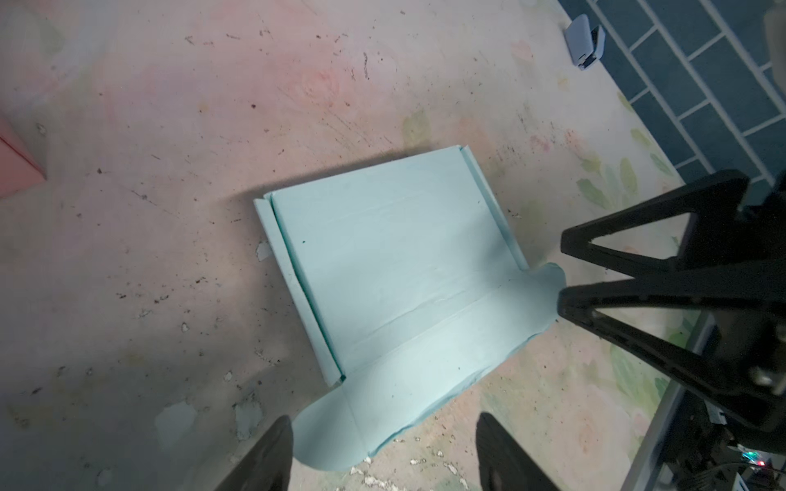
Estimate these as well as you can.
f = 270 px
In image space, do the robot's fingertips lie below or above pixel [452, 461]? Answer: The robot's fingertips appear above pixel [452, 461] in the photo.
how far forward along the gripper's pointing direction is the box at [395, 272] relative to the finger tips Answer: The box at [395, 272]: 8.5 cm.
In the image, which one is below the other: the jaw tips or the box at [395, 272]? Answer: In the image, the jaw tips are below the box at [395, 272].
